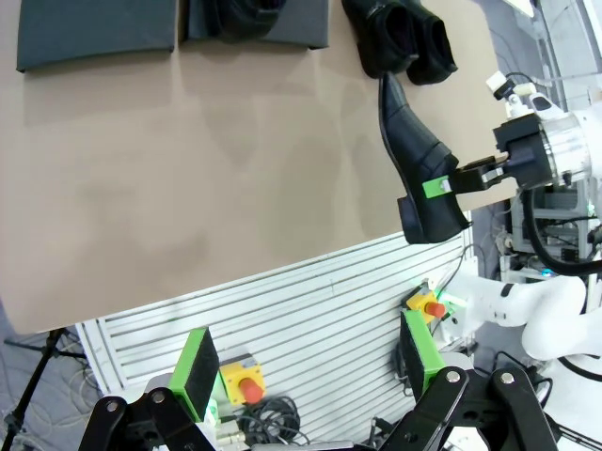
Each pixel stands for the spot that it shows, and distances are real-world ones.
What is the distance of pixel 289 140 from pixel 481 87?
0.605m

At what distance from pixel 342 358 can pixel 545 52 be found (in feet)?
14.540

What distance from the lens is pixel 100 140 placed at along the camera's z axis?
0.388 m

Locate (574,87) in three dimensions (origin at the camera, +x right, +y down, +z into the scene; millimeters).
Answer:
(3305, -1760, 2937)

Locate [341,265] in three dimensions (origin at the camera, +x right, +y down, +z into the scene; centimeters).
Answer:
(8.5, 7.6, 75.5)

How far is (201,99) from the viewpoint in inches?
17.76

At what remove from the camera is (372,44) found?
529mm

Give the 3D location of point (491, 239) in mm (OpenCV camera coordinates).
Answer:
(1464, 59, 2387)

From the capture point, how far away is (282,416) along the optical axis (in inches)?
26.88

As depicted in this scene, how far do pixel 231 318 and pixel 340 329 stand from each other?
0.873 ft

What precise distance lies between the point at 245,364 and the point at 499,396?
23.64 inches

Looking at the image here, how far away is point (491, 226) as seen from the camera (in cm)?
237.2

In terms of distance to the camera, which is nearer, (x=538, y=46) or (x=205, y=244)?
(x=205, y=244)

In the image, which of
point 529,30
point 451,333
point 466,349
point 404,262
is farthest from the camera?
point 529,30

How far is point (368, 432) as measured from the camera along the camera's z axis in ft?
2.767

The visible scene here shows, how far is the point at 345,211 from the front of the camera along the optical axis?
58.3 cm

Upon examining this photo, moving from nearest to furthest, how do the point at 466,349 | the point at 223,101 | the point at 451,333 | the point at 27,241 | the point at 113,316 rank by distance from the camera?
the point at 27,241 < the point at 223,101 < the point at 113,316 < the point at 451,333 < the point at 466,349

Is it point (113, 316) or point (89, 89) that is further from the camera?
point (113, 316)

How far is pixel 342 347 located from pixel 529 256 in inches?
99.81

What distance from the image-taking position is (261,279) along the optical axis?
666mm

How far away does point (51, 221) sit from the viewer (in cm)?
36.4

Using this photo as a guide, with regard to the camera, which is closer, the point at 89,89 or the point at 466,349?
the point at 89,89

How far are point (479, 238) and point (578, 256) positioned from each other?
31.89 inches
